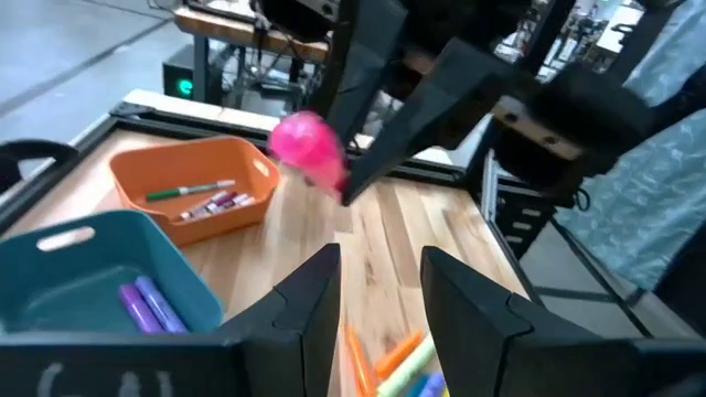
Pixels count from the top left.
**Question:** Can you see the red bin? Answer in JSON.
**Answer:** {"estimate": true}

**Question:** Guess how far the teal bin is from the lens. Give it in feet. Answer in JSON.
**Answer:** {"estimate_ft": 1.3}

**Question:** Could you work out the distance between the spot at pixel x=169, y=312 and the spot at pixel x=671, y=274 in feet? Answer in JSON.
**Answer:** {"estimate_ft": 8.6}

**Question:** How far off is the spot at pixel x=93, y=52 from whoever took this picture in feet? Answer in JSON.
**Answer:** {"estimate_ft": 10.3}

